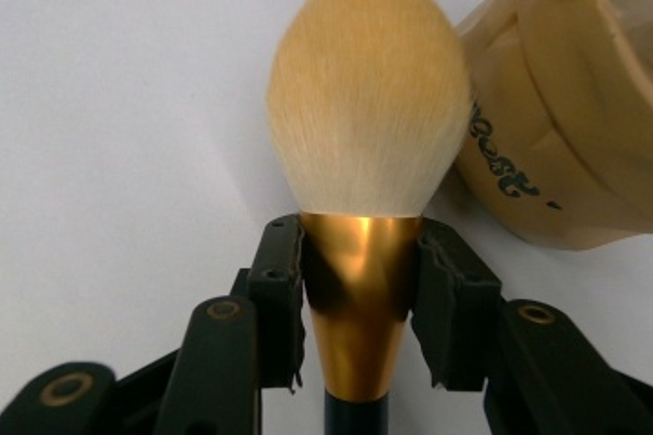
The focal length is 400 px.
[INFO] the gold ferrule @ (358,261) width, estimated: 2 centimetres
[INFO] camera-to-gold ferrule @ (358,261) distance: 8 centimetres
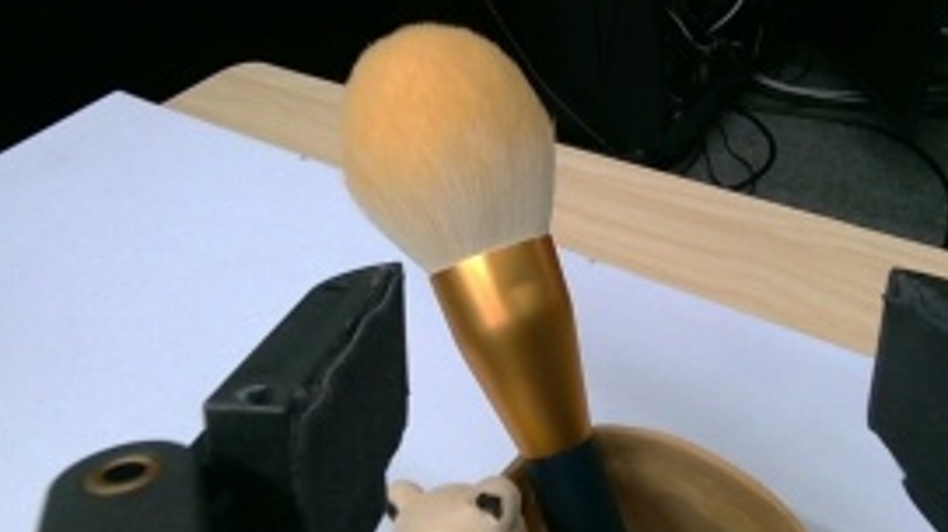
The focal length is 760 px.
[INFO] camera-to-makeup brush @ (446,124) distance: 15 centimetres
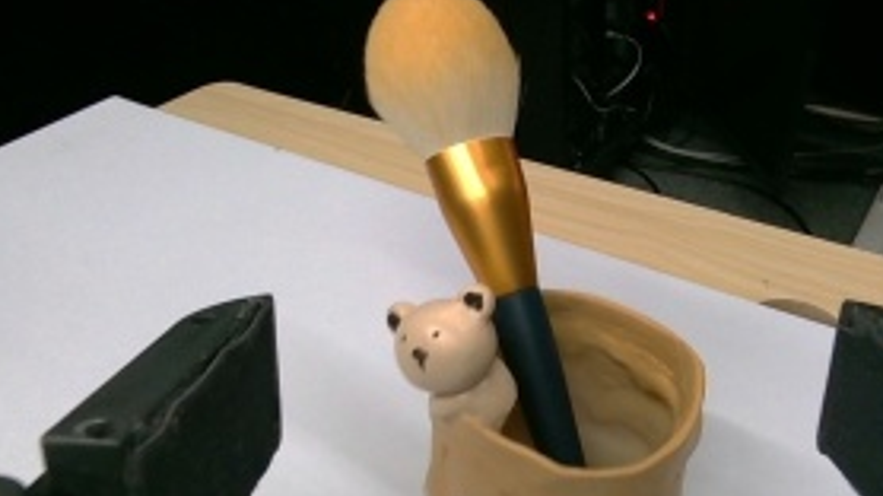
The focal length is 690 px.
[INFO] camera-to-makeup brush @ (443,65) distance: 19 centimetres
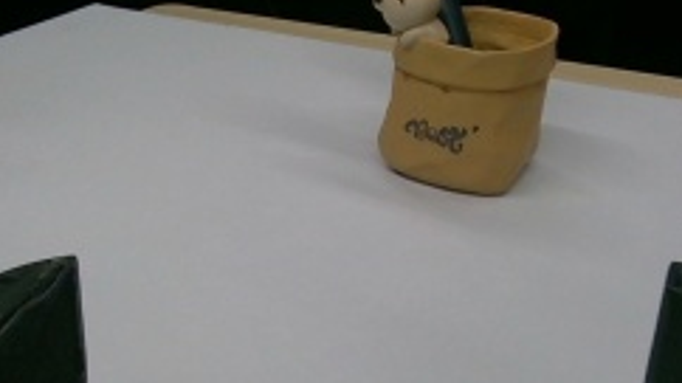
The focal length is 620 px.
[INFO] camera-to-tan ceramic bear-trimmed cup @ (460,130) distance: 30 centimetres
